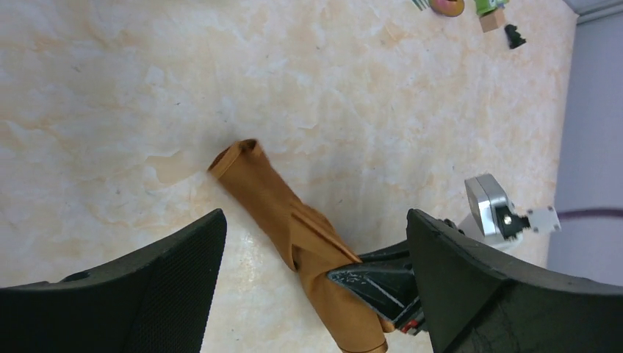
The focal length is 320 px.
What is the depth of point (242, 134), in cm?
31.3
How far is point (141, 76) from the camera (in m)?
0.264
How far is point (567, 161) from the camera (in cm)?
71.0
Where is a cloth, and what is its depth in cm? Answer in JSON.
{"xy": [312, 249], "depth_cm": 29.6}
